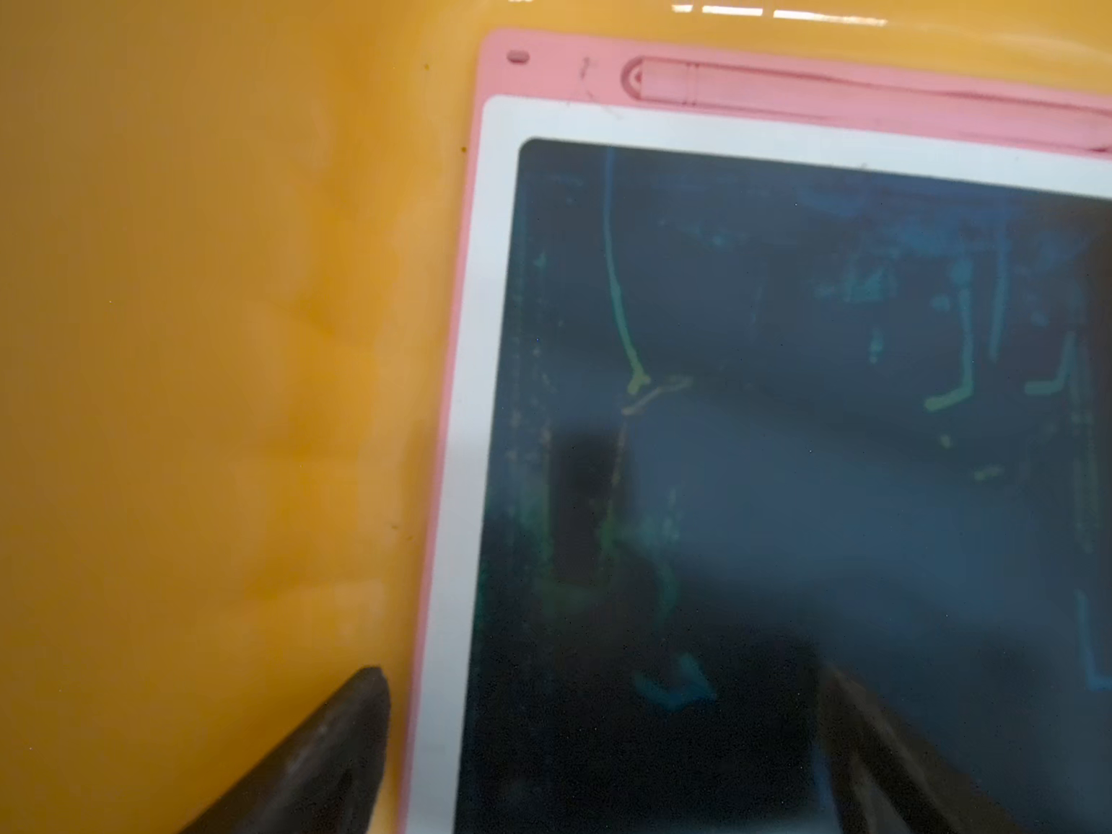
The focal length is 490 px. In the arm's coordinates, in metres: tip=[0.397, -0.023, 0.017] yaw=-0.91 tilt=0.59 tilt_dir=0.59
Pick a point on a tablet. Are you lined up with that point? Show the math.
Tablet: at (869, 392)
Where the gripper would land: (605, 693)
Gap right in the image ≈ 0.055 m
Gap up in the image ≈ 0.056 m
Image right, in the arm's axes = (cos(yaw), sin(yaw)) = (cos(-0.91), sin(-0.91)) = (0.614, -0.790)
Image up, in the arm's axes = (-sin(yaw), cos(yaw)) = (0.790, 0.614)
Move = gap right × image right + gap up × image up = 0.055 × (0.614, -0.790) + 0.056 × (0.790, 0.614) = (0.078, -0.009) m
New position = tip + move = (0.397, -0.023) + (0.078, -0.009) = (0.475, -0.032) m
Distance to move = √(0.078² + (-0.009)²) = 0.079 m
Lined up (within 0.02 m)? 0.079 ≥ 0.02, so no
